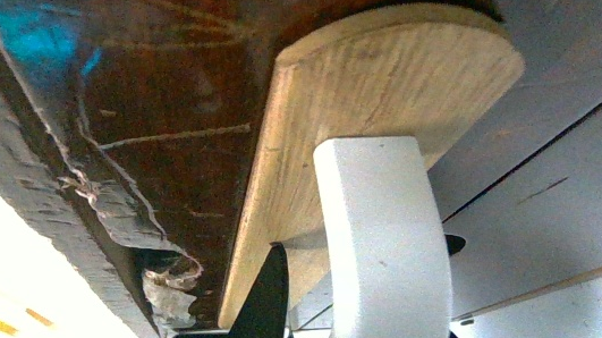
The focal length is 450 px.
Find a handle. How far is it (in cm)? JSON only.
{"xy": [379, 258], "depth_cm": 5.6}
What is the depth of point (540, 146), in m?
0.08
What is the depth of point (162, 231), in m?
0.10
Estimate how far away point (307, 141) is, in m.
0.06
